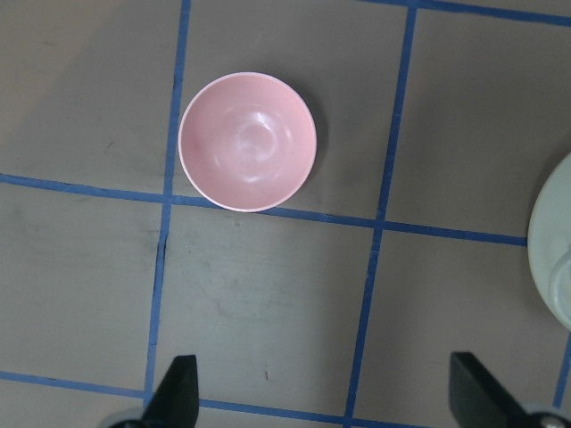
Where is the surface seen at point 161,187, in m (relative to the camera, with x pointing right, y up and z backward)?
(-0.144, 0.029, -0.465)

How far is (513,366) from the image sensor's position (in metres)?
0.478

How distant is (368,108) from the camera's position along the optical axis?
0.450 metres

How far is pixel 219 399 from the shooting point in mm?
492

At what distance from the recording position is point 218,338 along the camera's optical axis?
0.483m

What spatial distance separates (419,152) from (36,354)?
0.506 metres

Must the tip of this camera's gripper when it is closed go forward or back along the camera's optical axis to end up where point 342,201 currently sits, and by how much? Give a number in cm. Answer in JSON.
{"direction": "forward", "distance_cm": 30.2}

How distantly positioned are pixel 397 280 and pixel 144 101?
0.347 m

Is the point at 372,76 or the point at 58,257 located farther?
the point at 58,257

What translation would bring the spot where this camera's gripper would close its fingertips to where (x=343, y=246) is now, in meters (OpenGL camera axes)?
(0.049, 0.021, -0.307)

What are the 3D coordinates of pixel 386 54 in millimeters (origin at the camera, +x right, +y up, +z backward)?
(105, 170, -443)

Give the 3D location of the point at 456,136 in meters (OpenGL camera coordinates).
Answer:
(0.182, 0.084, -0.451)

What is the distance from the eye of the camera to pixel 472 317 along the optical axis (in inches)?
18.61

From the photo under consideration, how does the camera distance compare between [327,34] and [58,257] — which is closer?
[327,34]

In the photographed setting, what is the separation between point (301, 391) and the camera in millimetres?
488

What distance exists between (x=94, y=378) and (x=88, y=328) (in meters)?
0.062

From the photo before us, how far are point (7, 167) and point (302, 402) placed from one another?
43.6 cm

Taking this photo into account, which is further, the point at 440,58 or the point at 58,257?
the point at 58,257

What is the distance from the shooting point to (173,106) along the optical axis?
45.5cm

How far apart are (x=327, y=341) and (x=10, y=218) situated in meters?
0.394

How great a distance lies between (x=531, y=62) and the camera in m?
0.441

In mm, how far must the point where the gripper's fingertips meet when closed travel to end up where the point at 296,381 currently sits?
355

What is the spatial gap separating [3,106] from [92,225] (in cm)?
16.4

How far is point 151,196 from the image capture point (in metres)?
0.467

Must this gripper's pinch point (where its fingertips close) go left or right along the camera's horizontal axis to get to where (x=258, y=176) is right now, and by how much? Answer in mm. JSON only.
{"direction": "left", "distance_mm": 46}
